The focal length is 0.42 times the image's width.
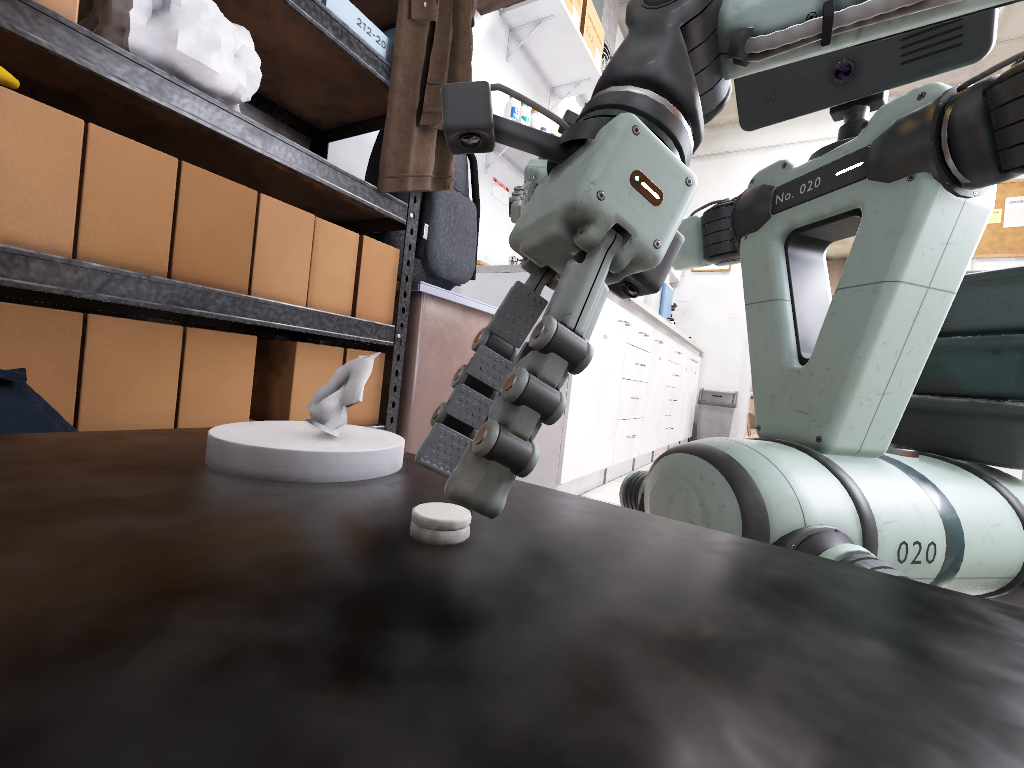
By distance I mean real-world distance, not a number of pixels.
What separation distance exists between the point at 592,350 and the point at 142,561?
7.10 inches

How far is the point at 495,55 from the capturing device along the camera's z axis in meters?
2.00

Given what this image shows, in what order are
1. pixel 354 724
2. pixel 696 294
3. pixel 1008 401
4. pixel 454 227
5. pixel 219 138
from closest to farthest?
pixel 354 724, pixel 1008 401, pixel 219 138, pixel 454 227, pixel 696 294

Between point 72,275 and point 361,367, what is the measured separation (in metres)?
0.55

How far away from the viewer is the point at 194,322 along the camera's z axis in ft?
3.52

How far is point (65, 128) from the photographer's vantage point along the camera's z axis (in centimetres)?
58.0

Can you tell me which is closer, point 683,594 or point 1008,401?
point 683,594

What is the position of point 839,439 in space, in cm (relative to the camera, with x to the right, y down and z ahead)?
(40.2, 6.8, 55.8)

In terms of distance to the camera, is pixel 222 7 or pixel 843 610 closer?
pixel 843 610

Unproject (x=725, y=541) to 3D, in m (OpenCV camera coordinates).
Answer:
(0.118, 0.087, 0.252)

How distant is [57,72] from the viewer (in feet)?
2.18

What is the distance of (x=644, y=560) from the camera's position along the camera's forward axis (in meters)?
0.21

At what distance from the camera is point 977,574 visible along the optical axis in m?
0.54

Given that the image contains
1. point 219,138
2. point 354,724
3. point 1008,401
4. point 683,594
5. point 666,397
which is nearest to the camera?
point 354,724

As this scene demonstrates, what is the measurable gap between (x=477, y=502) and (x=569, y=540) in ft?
0.23

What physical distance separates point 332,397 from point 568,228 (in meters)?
0.21

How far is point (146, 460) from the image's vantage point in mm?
287

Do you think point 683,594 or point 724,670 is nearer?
point 724,670

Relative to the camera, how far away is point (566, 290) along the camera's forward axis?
7.53 inches

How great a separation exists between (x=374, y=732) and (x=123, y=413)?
2.584 feet

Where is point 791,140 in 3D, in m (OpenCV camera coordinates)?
(2.406, -2.096, 3.916)

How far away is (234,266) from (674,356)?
9.422 ft

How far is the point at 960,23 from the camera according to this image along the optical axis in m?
0.49
